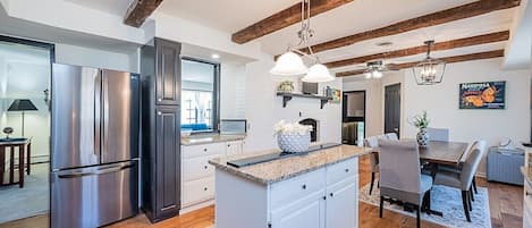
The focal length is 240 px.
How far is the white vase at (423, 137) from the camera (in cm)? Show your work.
Opposite edges: (422, 127), (422, 147)
Physical span ~ 29.3 cm
Span in the image = 147 - 127 = 20 px
Depth = focal length * physical span / span in the image = 240 * 29.3 / 20 = 351.6 cm
